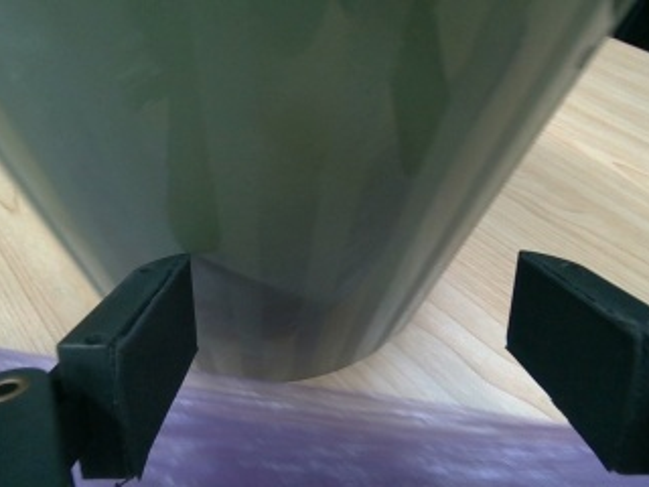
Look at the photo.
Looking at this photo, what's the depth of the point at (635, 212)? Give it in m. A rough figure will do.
about 0.25 m
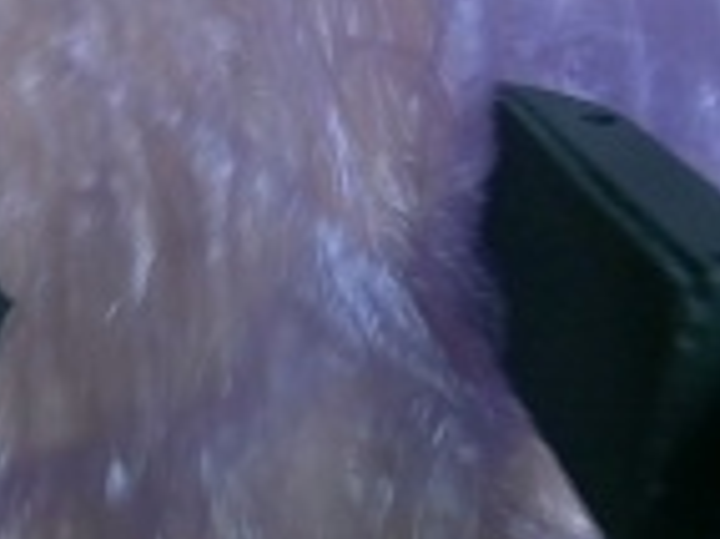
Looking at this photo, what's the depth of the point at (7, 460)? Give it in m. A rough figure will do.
about 0.09 m
